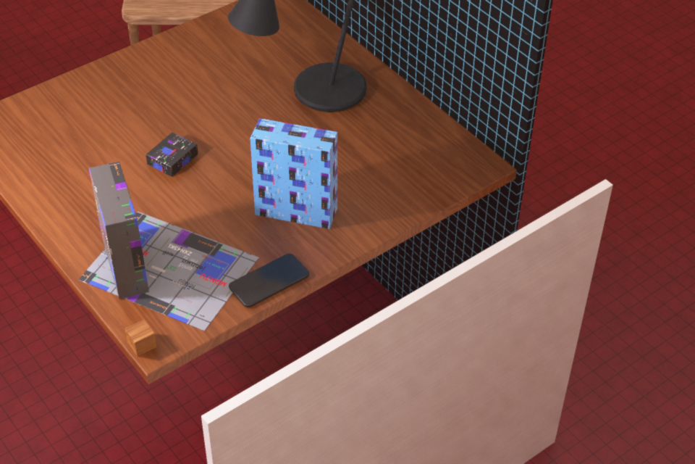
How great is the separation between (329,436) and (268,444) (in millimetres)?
160

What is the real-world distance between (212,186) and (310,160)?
0.300 m

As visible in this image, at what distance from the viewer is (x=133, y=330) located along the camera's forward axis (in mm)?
2267

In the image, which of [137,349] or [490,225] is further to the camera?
[490,225]

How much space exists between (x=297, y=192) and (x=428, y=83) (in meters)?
0.493

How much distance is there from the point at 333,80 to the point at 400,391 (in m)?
0.783

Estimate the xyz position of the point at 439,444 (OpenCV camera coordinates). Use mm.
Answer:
(198, 455, 2639)

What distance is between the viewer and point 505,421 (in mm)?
2791

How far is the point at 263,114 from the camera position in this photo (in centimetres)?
275.5

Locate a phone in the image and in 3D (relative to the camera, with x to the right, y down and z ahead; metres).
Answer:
(268, 280), at (-0.153, 0.094, 2.397)

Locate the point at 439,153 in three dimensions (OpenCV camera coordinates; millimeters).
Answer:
(199, -171, 2670)

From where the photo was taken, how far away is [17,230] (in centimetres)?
355.1

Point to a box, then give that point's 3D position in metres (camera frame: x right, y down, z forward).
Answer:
[295,172], at (-0.103, -0.116, 2.418)

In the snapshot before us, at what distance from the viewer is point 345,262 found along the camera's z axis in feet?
8.017

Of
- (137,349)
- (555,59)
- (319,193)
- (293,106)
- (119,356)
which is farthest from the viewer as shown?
(555,59)

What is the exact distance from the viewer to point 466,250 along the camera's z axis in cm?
295.8

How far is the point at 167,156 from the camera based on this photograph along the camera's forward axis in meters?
2.612

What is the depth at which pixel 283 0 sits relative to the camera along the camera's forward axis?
3.057 m

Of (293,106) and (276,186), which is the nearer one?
(276,186)
